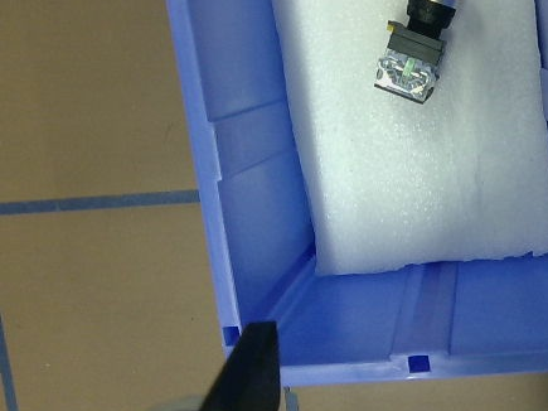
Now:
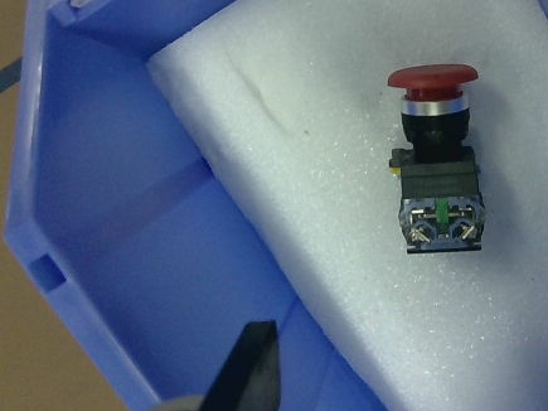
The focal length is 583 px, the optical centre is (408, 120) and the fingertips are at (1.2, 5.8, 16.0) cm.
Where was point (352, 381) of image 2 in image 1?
[295, 170]
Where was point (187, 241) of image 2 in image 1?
[239, 10]
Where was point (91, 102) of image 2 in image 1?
out of view
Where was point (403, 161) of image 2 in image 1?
[398, 25]
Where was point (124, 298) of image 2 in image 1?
[199, 4]
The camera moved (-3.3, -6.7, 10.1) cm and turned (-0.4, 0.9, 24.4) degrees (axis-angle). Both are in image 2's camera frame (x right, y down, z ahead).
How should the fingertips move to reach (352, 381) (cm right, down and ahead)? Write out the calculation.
In image 1: (295, 170)
Lens distortion: small
With the camera's turn undone = (295, 170) rotated by (0.4, -0.9, -24.4) degrees = (316, 210)
Shift in y = 210 - 381 = -171 px
Pixels from centre = 210 - 120 = 90 px
Depth = (focal length * move down - pixels from centre * move ahead) / shift = (583 * (-6.7) - 90 * 10.1) / (-171) = (-3906.1 - 909) / (-171) = -4815.1 / (-171) = 28.2 cm
Right of the camera = (x - centre x) * depth / focal length = (352 - 408) * 28.2 / 583 = -2.7 cm
Down from the camera = (y - centre y) * depth / focal length = (381 - 120) * 28.2 / 583 = 12.6 cm
From the fingertips = (right, down, depth) - fingertips = (-2.7, 12.6, 28.2) - (1.2, 5.8, 16.0) = (-3.9, 6.8, 12.2) cm
Is that point where the fingertips would close? no
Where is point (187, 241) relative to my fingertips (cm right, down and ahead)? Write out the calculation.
In image 1: (239, 10)
Lens distortion: small
With the camera's turn undone = (239, 10) rotated by (0.4, -0.9, -24.4) degrees = (198, 87)
Shift in y = 87 - 241 = -154 px
Pixels from centre = 87 - 120 = -33 px
Depth = (focal length * move down - pixels from centre * move ahead) / shift = (583 * (-6.7) - (-33) * 10.1) / (-154) = (-3906.1 - (-333.3)) / (-154) = -3572.8 / (-154) = 23.2 cm
Right of the camera = (x - centre x) * depth / focal length = (187 - 408) * 23.2 / 583 = -8.8 cm
Down from the camera = (y - centre y) * depth / focal length = (241 - 120) * 23.2 / 583 = 4.8 cm
From the fingertips = (right, down, depth) - fingertips = (-8.8, 4.8, 23.2) - (1.2, 5.8, 16.0) = (-10.0, -1.0, 7.2) cm
Is that point where the fingertips would close? no
